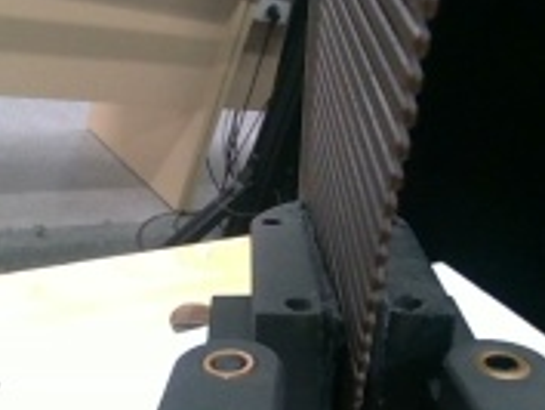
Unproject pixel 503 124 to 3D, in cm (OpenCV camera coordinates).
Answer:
(41.3, -14.1, 122.1)

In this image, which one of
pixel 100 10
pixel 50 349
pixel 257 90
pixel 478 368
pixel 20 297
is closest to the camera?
pixel 478 368

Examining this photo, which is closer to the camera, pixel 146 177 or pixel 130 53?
pixel 130 53

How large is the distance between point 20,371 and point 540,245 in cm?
106.7

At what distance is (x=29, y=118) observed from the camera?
2.211 meters

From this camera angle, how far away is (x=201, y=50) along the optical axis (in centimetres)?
179.7

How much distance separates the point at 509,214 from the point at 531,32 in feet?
1.037

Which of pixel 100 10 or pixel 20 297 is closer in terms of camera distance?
pixel 20 297

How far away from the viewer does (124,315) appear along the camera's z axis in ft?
1.323

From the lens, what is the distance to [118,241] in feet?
5.713

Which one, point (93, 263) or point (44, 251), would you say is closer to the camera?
point (93, 263)

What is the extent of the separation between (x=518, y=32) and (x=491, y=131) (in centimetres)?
17.4

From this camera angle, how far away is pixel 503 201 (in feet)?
4.045

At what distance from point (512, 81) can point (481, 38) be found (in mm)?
100

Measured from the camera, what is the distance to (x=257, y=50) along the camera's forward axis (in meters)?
1.859

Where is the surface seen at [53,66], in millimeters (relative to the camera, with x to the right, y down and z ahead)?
(-504, -317, 1552)

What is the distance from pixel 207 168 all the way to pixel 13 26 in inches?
26.92

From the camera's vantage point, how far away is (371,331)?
0.076 m

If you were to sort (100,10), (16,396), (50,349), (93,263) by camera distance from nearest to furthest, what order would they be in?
1. (16,396)
2. (50,349)
3. (93,263)
4. (100,10)

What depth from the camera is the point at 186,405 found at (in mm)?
68

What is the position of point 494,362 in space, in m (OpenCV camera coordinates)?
(0.026, 0.018, 0.077)

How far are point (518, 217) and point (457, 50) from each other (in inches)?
12.89

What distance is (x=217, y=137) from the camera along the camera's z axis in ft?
6.385
